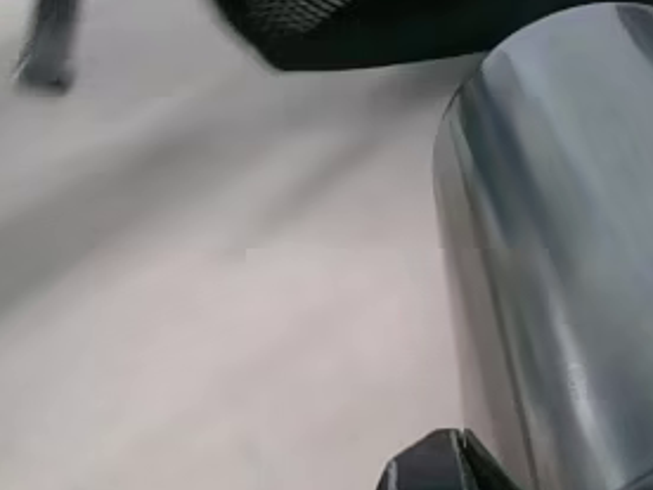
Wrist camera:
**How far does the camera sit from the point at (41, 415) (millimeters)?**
250 mm

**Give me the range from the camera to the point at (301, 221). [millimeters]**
285 mm

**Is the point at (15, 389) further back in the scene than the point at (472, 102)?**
Yes

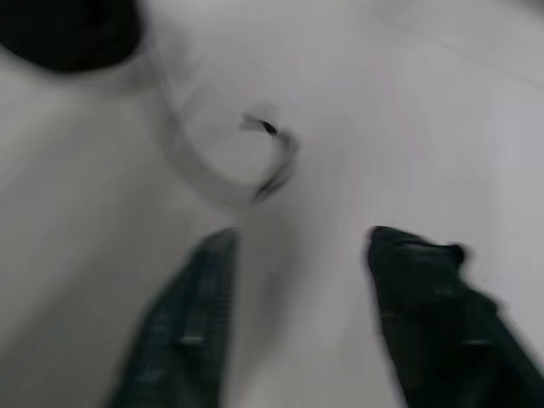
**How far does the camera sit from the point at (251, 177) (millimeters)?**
170 mm

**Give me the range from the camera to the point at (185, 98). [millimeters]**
193 mm

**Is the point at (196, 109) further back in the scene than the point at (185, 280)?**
Yes

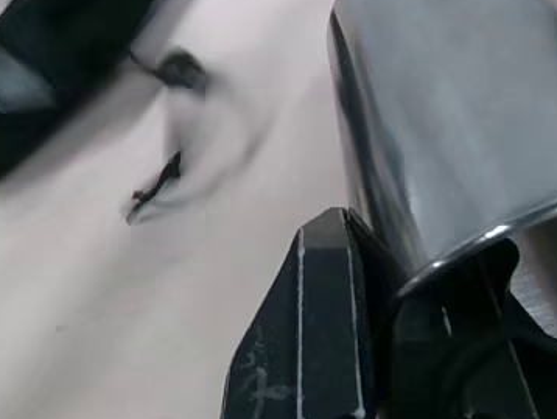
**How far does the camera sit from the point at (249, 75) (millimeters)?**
242 mm

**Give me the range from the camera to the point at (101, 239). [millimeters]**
214 mm

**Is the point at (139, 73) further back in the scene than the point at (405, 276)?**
Yes

